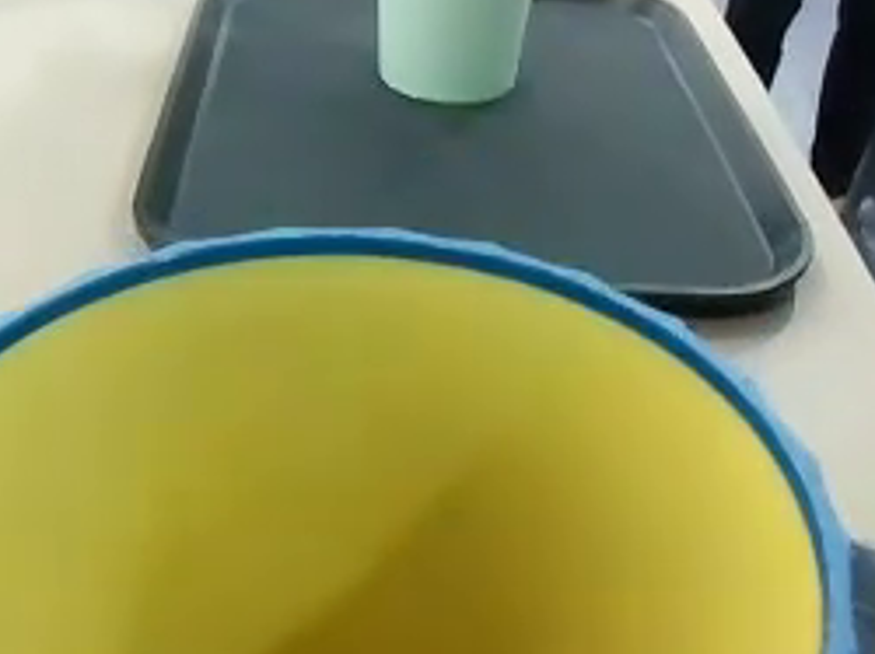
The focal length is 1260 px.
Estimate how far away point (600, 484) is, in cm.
12.9
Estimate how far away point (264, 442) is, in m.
0.138
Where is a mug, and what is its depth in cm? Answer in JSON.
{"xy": [327, 624], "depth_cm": 15.2}
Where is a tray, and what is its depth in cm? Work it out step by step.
Location: (621, 169)
Edges: (174, 86), (774, 164)
Apparent span = √((774 − 174)² + (164 − 86)²) = 605 px
Real span ≈ 27.6 cm
Depth = focal length × real span / apparent span = 1260 × 27.6 / 605 = 57.5 cm
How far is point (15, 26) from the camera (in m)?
0.651
